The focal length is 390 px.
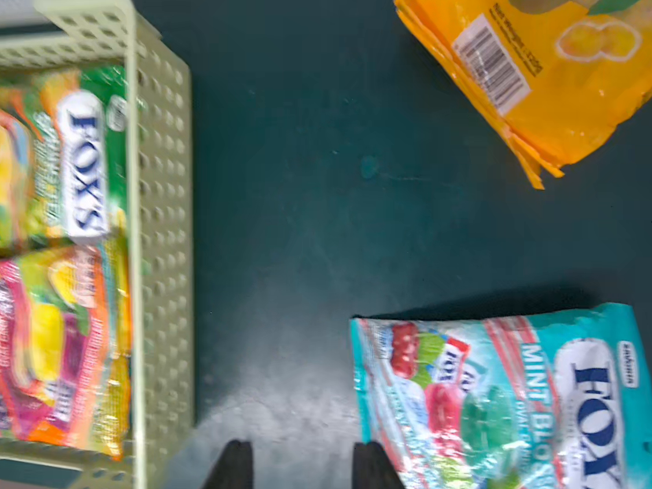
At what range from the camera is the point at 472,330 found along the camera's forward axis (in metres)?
0.242

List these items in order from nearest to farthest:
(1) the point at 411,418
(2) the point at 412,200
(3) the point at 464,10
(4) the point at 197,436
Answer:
(3) the point at 464,10 < (1) the point at 411,418 < (2) the point at 412,200 < (4) the point at 197,436

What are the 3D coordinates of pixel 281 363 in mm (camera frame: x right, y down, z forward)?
(-35, 84, 295)

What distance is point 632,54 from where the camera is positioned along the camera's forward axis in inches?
8.27

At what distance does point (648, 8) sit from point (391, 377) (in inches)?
8.96

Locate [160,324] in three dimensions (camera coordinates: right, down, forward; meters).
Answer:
(-0.108, 0.049, 0.245)

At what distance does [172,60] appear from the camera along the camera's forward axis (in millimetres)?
254

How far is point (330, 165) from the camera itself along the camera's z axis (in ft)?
0.934

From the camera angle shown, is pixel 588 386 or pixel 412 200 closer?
pixel 588 386

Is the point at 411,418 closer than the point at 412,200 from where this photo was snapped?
Yes

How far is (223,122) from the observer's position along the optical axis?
292mm

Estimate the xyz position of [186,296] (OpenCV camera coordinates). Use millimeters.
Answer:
(-105, 36, 285)

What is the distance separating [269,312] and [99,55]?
214mm

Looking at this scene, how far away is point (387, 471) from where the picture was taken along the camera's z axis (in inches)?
3.28

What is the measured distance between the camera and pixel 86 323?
0.254 meters

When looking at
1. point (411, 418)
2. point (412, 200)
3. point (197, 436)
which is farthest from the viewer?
point (197, 436)

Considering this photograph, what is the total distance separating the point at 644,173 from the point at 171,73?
1.023 feet

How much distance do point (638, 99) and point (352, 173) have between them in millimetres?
159

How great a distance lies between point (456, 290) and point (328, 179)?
0.379 feet

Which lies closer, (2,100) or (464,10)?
(464,10)

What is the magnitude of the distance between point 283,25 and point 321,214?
133 mm

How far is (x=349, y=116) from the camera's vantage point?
0.282 m

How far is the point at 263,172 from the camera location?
0.290 meters
